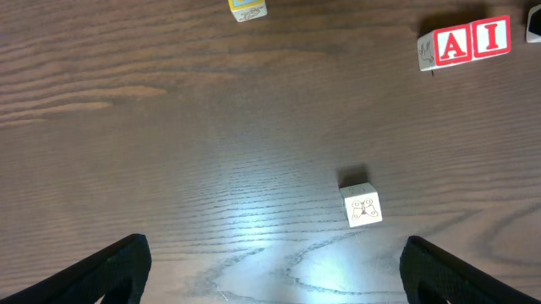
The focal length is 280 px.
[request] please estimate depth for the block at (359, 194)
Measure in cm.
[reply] I'd estimate 24.7 cm.
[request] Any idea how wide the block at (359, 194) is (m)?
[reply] roughly 0.030 m
